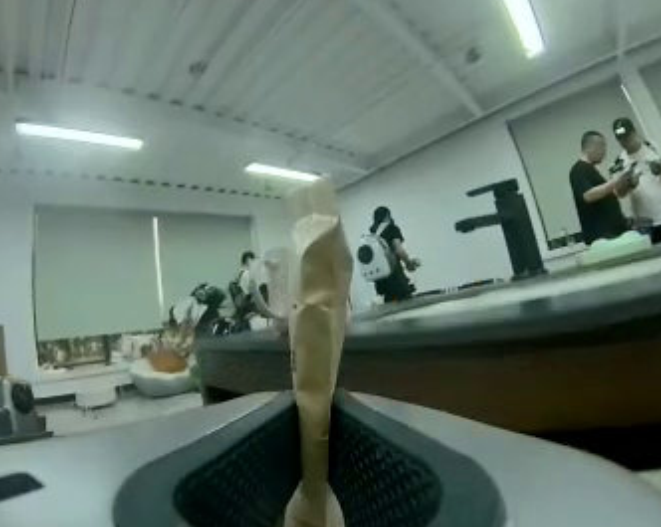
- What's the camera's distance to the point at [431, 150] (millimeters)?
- 4087 millimeters
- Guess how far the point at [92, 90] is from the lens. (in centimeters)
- 194.9 centimeters
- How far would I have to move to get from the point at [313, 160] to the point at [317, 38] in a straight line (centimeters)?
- 201.0 centimeters
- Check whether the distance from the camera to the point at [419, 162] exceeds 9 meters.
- no
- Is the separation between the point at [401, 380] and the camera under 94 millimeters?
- no
